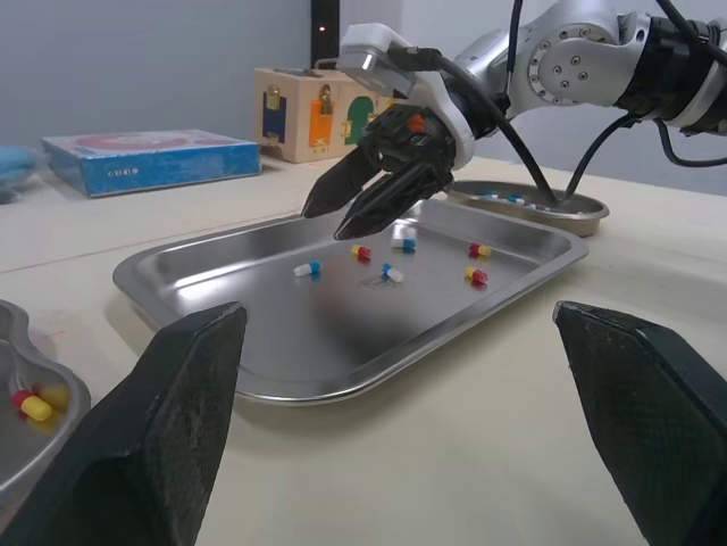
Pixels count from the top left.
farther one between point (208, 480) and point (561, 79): point (561, 79)
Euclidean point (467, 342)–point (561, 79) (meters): 0.190
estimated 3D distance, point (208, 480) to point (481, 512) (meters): 0.109
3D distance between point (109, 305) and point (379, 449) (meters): 0.194
